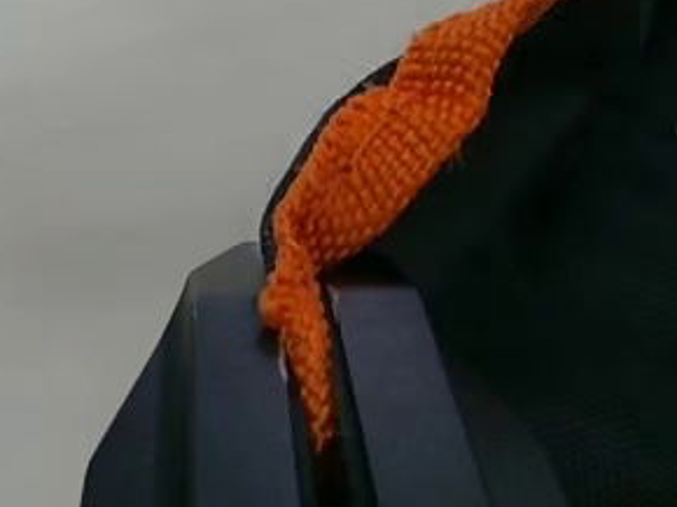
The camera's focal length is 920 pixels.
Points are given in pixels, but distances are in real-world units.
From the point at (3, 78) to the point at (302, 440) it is 12.7 centimeters.
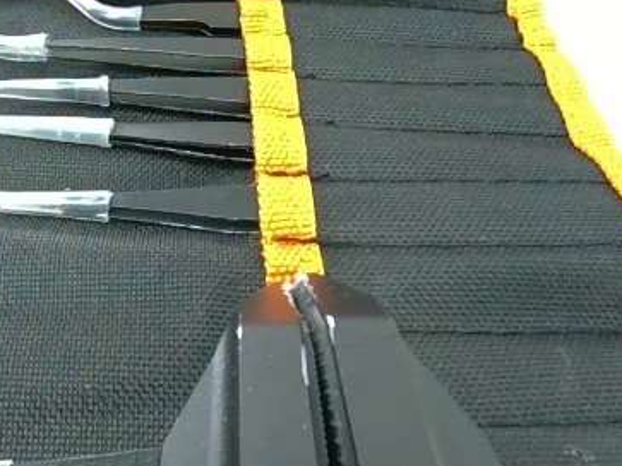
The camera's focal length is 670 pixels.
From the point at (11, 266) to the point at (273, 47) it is 7.5 centimeters.
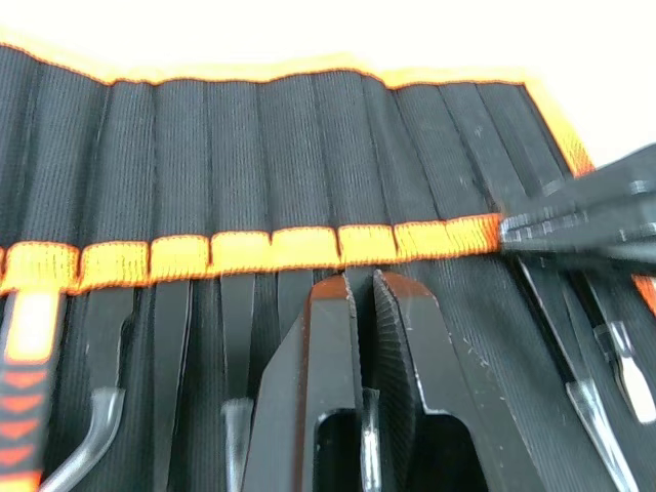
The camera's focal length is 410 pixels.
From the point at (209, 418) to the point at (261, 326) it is 2.2 centimeters.
